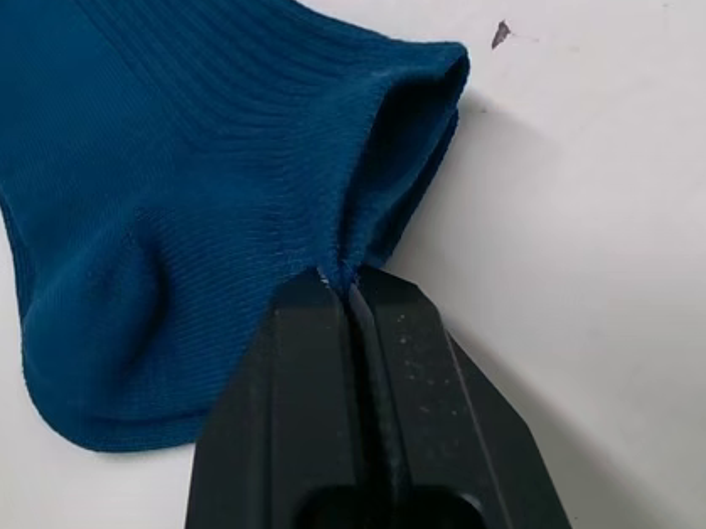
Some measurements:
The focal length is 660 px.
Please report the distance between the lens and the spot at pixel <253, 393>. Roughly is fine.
It's about 0.07 m away.
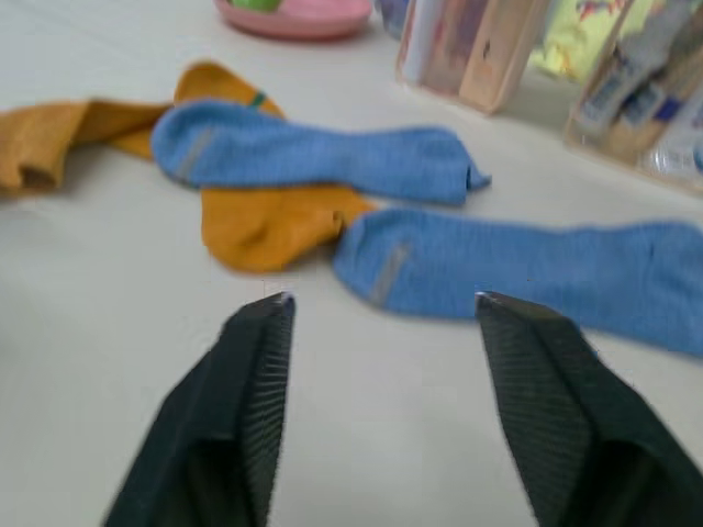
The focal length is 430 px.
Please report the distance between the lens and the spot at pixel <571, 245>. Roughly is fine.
It's about 0.25 m away.
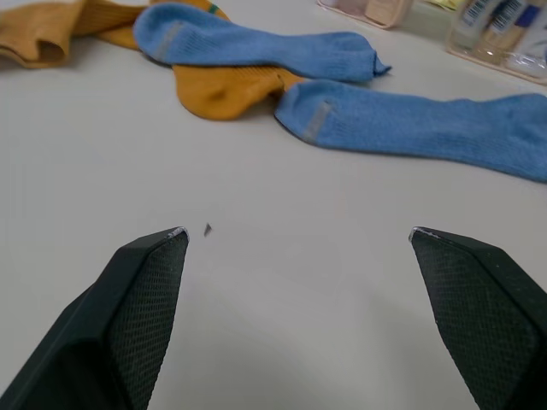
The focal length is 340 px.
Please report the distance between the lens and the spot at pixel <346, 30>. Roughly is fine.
It's about 0.38 m away.
